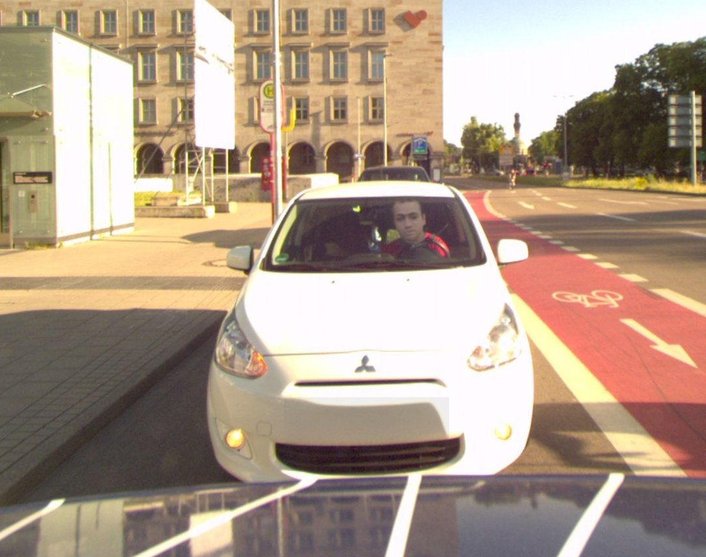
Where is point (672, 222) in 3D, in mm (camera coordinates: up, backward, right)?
(1481, -15331, 8721)

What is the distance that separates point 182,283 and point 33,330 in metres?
2.41

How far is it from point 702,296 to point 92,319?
714 centimetres

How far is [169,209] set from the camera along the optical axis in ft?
64.1

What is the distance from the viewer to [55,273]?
10040 mm

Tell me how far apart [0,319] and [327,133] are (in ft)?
164

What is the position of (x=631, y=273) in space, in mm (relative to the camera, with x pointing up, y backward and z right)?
(72, -8793, 4264)

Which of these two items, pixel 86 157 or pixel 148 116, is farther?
pixel 148 116

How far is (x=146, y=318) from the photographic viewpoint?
23.0 ft

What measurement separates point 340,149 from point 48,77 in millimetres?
48212

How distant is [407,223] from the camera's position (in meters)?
4.02

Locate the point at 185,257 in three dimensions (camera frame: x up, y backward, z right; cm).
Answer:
(46, -1143, -300)

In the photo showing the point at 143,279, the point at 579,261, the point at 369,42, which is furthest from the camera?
the point at 369,42

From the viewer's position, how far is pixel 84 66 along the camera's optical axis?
1258 centimetres

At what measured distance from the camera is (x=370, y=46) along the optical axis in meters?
53.0

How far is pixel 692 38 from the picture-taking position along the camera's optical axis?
65261mm

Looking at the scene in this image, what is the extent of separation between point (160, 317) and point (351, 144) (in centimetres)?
5500

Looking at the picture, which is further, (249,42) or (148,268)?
(249,42)

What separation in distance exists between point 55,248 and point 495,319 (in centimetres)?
1093

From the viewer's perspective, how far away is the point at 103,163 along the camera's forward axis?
13.7 meters

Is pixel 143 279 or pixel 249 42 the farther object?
pixel 249 42

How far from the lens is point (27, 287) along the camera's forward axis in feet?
29.1

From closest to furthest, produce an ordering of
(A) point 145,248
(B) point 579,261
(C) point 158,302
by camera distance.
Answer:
(C) point 158,302 < (B) point 579,261 < (A) point 145,248
